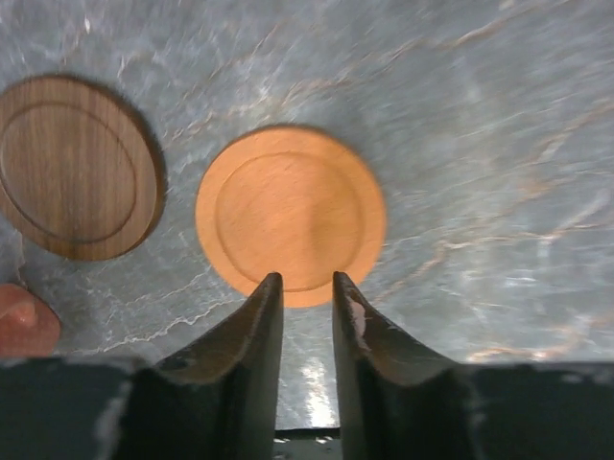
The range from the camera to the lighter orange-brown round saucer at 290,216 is 194 millimetres.
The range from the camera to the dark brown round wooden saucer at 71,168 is 196 millimetres.
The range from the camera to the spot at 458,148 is 181 millimetres.
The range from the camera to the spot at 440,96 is 175 millimetres.
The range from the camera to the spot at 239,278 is 207 millimetres.
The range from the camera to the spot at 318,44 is 172 millimetres.
